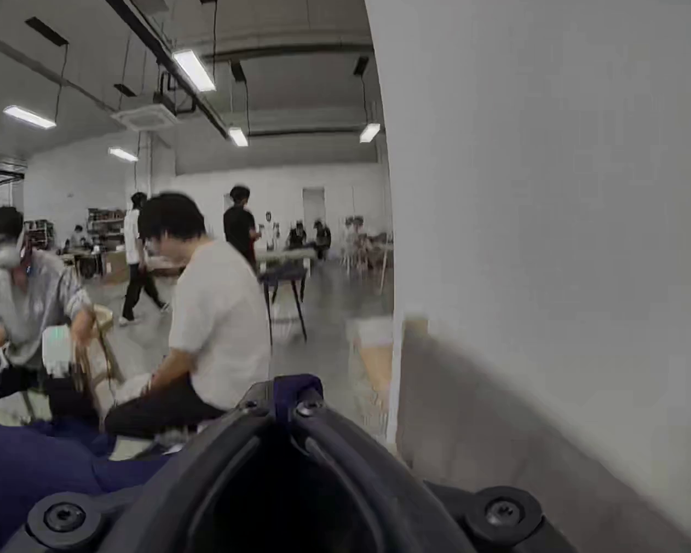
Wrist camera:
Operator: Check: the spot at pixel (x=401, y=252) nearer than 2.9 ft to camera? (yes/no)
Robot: No.
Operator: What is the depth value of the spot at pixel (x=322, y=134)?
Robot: 26.7 ft.
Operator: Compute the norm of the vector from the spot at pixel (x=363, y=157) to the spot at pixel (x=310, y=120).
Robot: 6.3 ft.
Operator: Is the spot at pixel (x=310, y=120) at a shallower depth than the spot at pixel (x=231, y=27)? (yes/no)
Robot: No.
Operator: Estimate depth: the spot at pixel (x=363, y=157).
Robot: 27.6 ft.
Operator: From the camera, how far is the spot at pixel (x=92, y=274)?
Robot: 22.6 ft.
